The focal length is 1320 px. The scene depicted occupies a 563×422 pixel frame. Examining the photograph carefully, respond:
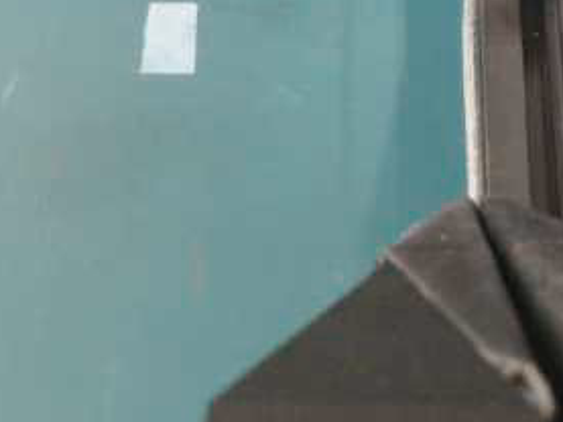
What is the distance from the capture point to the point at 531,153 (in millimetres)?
197

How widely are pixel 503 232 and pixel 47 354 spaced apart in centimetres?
11.2

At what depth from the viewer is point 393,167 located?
0.239m

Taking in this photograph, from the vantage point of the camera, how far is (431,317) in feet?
0.346

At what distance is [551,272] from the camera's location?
11.5 centimetres

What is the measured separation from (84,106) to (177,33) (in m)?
0.024

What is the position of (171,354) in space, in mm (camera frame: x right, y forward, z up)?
(-18, 224, -24)

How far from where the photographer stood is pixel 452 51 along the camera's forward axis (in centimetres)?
25.1

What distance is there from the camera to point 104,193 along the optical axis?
0.797ft

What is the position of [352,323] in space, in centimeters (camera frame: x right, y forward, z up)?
(0.6, 10.5, -0.9)

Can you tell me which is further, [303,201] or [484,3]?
[303,201]

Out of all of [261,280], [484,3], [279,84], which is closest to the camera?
[484,3]

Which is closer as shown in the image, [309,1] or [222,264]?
[222,264]

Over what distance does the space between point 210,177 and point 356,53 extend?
38 mm

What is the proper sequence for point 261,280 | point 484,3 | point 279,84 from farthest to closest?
point 279,84 > point 261,280 > point 484,3

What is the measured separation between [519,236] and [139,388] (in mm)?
105

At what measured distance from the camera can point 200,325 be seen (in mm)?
226

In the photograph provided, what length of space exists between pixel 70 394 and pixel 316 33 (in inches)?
3.34

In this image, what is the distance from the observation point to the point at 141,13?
0.868 ft

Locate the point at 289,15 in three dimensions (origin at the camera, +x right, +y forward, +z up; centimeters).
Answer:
(0.2, 26.0, 3.9)

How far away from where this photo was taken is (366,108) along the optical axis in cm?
24.6

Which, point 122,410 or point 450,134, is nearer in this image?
point 122,410
